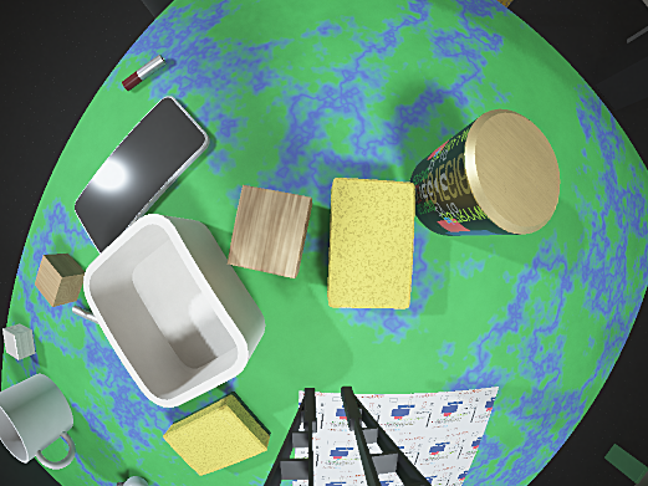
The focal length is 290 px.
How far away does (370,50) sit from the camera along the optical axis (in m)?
0.243

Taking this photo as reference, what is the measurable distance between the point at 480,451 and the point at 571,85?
1.538 ft

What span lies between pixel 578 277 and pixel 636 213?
0.587ft

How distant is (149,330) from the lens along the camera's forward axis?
224 millimetres

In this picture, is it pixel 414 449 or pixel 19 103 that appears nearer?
pixel 414 449

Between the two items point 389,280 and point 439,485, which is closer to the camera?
point 389,280

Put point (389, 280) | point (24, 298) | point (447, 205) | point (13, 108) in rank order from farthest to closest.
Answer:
1. point (13, 108)
2. point (24, 298)
3. point (389, 280)
4. point (447, 205)

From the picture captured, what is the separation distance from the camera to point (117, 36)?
2.994 ft

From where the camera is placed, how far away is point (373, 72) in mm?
244

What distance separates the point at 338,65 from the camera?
0.243 meters

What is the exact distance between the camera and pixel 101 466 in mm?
241

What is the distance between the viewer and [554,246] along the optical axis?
25.0 centimetres

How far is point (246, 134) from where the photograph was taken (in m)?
0.242

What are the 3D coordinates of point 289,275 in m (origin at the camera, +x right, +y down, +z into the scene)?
(-0.024, 0.023, 0.204)

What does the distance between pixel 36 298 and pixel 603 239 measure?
71.3 centimetres

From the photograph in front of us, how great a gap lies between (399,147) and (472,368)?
22.2 centimetres

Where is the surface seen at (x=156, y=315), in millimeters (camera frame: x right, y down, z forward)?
(-156, 67, 238)
